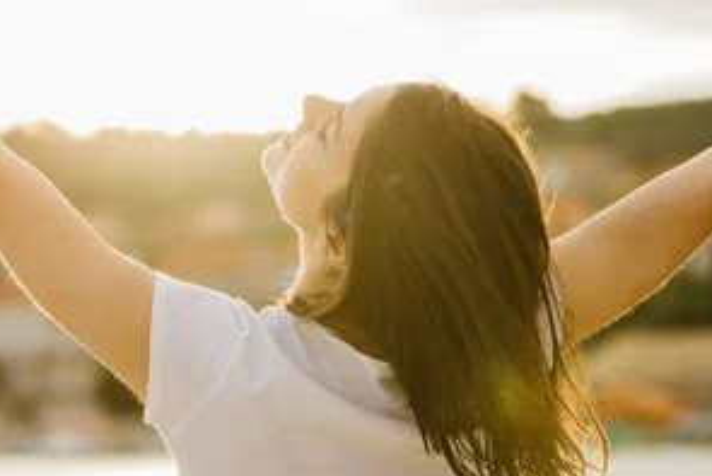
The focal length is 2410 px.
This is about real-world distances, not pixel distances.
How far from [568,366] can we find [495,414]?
0.38ft

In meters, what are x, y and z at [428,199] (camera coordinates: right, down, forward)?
(0.06, -0.03, 1.89)

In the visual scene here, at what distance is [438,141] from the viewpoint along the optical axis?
1.89 metres

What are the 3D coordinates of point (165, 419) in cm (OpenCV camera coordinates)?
(-14, 14, 183)

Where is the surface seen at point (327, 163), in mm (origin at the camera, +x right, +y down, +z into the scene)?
(-24, -61, 1966)

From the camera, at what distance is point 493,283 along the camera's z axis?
1873mm

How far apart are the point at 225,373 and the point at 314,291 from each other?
156 mm

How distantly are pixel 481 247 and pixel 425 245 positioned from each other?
0.04m

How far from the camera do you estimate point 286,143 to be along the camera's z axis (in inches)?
79.8

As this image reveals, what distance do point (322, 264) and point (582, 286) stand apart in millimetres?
225

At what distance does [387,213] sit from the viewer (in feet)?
6.18

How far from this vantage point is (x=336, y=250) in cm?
197

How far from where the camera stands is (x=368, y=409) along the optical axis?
1.86m

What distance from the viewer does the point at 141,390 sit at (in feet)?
6.10

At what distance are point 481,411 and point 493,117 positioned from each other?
243mm

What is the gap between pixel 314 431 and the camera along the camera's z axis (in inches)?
72.4

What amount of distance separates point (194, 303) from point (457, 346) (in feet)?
0.68

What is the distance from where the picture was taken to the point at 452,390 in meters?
1.85
